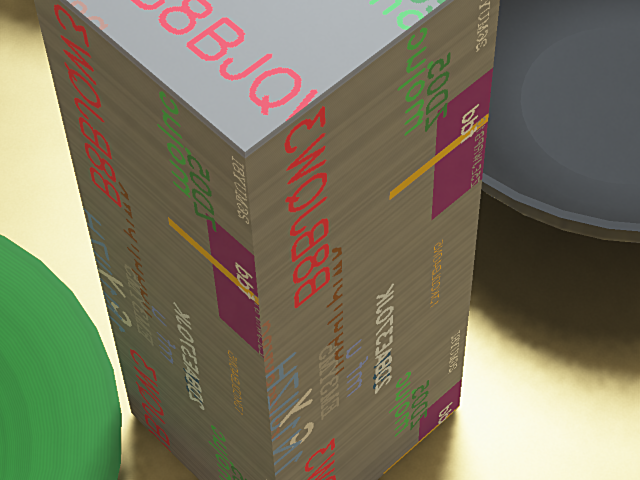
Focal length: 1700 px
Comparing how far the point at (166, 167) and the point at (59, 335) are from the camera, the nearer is the point at (166, 167).
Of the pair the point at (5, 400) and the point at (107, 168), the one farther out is the point at (5, 400).
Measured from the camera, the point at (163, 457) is 21.5 inches away.
